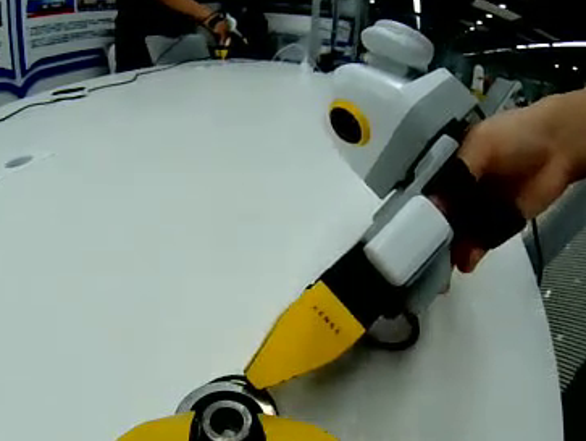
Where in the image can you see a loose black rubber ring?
(394, 333)

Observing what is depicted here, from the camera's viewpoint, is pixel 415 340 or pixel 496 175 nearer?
pixel 496 175

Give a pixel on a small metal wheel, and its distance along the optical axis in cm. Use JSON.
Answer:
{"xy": [225, 414], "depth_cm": 11.5}

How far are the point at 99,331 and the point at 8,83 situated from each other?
2264 millimetres

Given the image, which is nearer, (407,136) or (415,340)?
(407,136)

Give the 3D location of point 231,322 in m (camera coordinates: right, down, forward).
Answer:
(-0.033, 0.056, 0.181)

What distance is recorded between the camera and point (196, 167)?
352 millimetres

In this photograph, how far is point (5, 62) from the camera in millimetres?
1364

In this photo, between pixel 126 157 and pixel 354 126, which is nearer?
pixel 354 126

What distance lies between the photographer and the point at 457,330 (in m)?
0.203

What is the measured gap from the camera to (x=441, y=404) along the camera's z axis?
15.3 centimetres

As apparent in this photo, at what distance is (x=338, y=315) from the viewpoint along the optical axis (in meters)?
0.123

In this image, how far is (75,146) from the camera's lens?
0.384 meters

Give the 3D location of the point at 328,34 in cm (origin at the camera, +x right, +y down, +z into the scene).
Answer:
(40.0, -168.7, 279.1)

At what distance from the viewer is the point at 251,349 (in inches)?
6.59

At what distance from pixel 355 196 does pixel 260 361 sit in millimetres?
244

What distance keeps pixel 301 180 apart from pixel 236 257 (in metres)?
0.148

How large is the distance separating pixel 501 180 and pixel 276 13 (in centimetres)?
318.9

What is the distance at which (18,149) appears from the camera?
1.228 ft
